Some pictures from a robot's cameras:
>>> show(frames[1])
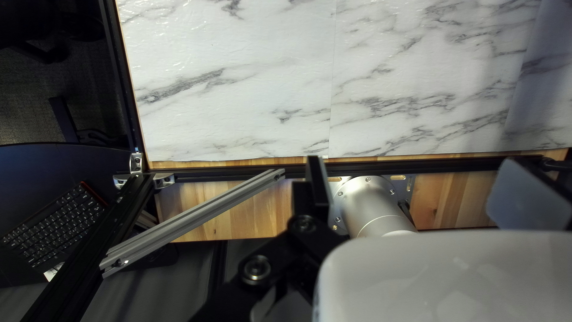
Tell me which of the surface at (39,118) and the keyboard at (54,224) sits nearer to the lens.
keyboard at (54,224)
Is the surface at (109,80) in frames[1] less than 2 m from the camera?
yes
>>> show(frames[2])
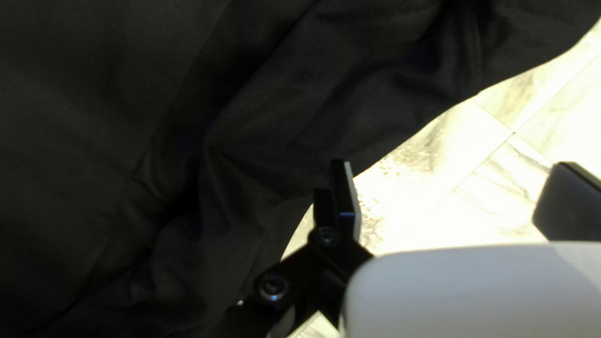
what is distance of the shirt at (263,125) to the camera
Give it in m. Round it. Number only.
0.18
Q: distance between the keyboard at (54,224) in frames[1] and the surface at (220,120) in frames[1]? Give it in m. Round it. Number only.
0.56
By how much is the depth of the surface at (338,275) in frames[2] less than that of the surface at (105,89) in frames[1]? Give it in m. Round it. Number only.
1.24
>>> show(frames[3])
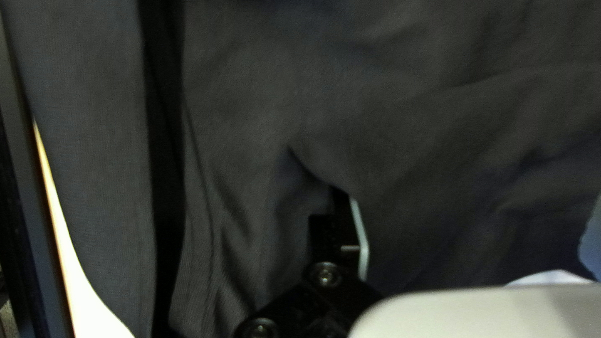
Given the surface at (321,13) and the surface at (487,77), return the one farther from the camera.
surface at (487,77)
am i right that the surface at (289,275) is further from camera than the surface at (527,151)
no
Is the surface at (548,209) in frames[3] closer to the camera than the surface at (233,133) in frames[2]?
no
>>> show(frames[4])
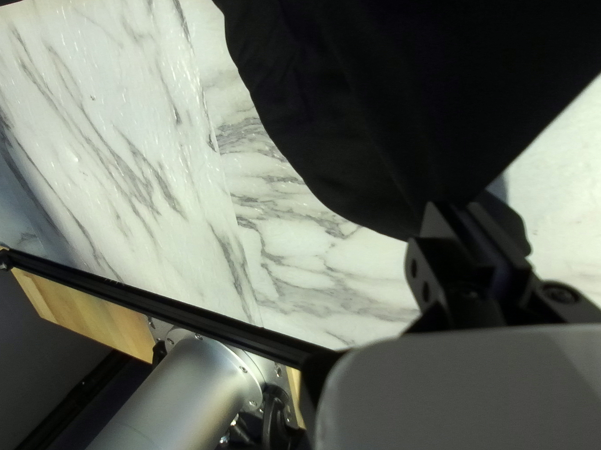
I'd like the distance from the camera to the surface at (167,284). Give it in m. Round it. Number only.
0.44
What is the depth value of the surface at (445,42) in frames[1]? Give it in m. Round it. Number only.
0.48
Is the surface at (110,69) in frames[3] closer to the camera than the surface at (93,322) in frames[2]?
yes
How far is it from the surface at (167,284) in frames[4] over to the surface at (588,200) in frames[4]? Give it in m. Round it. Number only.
0.35
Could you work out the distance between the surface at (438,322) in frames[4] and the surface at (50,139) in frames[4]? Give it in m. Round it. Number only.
0.39
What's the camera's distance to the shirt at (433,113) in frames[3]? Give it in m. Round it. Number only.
0.18
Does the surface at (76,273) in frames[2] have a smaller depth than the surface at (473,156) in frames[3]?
no
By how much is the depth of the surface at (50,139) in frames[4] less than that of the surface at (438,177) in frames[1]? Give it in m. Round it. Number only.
0.19
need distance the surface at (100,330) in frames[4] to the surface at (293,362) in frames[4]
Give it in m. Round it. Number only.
0.35
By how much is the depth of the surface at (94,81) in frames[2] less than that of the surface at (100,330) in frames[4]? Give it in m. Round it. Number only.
0.43
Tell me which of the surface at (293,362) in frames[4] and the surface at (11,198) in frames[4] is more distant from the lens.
surface at (11,198) in frames[4]
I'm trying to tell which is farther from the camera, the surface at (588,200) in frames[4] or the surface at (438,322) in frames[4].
surface at (588,200) in frames[4]
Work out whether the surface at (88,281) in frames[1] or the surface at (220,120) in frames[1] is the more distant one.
surface at (220,120) in frames[1]
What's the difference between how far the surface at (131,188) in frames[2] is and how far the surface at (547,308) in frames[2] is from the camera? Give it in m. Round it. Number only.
0.14
